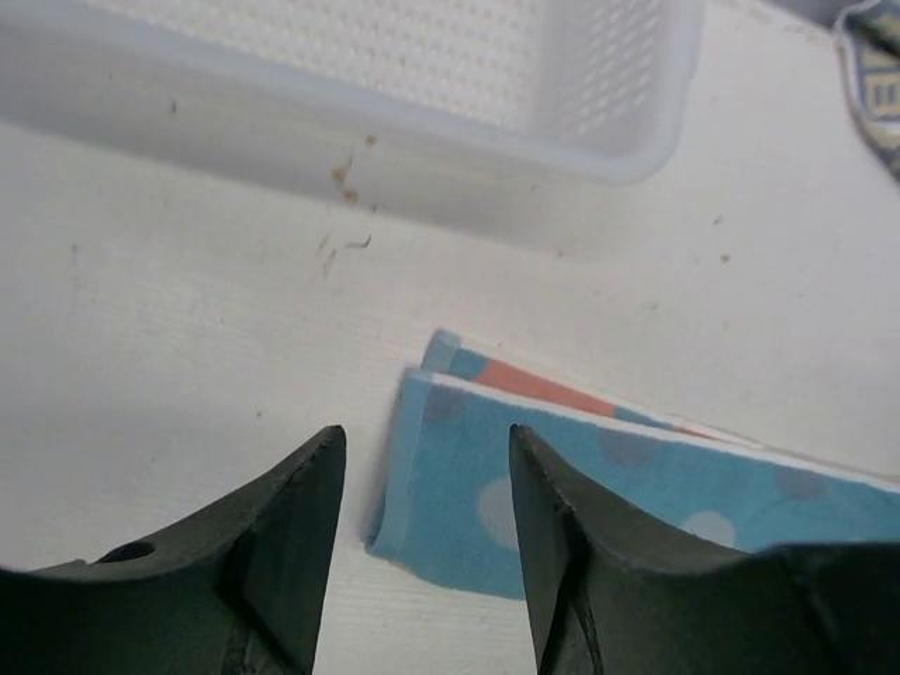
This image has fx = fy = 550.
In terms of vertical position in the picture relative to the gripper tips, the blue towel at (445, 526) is further down.
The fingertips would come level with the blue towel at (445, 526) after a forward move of 49mm.
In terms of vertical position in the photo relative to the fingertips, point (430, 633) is further down.
